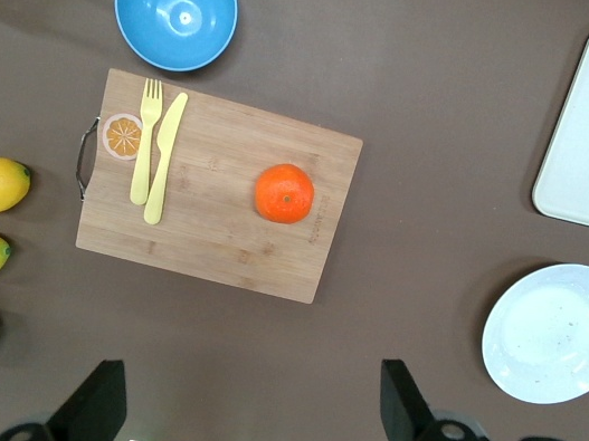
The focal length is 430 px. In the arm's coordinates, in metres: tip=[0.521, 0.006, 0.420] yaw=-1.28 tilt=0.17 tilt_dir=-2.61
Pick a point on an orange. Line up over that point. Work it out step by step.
Orange: pixel (284, 187)
Going straight down, the gripper lands at: (260, 180)
Error right in the picture ≈ 0.029 m
Error up in the picture ≈ -0.004 m
Picture right, in the arm's axes = (cos(yaw), sin(yaw)) = (cos(-1.28), sin(-1.28)) = (0.287, -0.958)
Picture up, in the arm's axes = (-sin(yaw), cos(yaw)) = (0.958, 0.287)
Move = error right * picture right + error up * picture up = 0.029 * (0.287, -0.958) + (-0.004) * (0.958, 0.287) = (0.004, -0.029) m
Goal = tip + move = (0.521, 0.006) + (0.004, -0.029) = (0.525, -0.023) m
Distance to move = sqrt(0.004^2 + (-0.029)^2) = 0.029 m
Lined up already (within 0.02 m)? 0.029 >= 0.02, so no
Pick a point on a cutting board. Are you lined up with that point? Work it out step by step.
Cutting board: pixel (212, 237)
Going straight down, the gripper lands at: (260, 180)
Error right in the picture ≈ -0.066 m
Error up in the picture ≈ -0.082 m
Picture right, in the arm's axes = (cos(yaw), sin(yaw)) = (cos(-1.28), sin(-1.28)) = (0.287, -0.958)
Picture up, in the arm's axes = (-sin(yaw), cos(yaw)) = (0.958, 0.287)
Move = error right * picture right + error up * picture up = -0.066 * (0.287, -0.958) + (-0.082) * (0.958, 0.287) = (-0.097, 0.040) m
Goal = tip + move = (0.521, 0.006) + (-0.097, 0.040) = (0.424, 0.046) m
Distance to move = sqrt((-0.097)^2 + 0.040^2) = 0.105 m
Lined up (within 0.02 m)? 0.105 >= 0.02, so no
